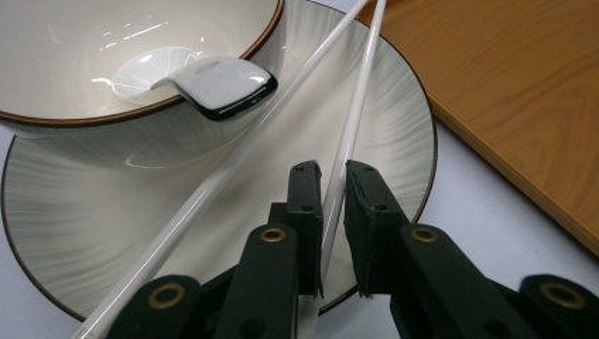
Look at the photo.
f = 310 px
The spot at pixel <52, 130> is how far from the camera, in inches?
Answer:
Roughly 3.2 inches.
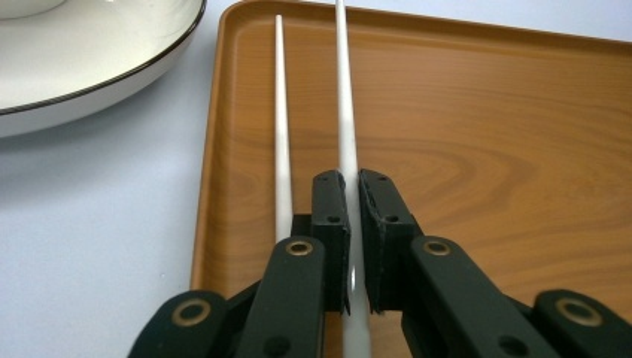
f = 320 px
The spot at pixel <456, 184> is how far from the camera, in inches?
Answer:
Roughly 5.8 inches.
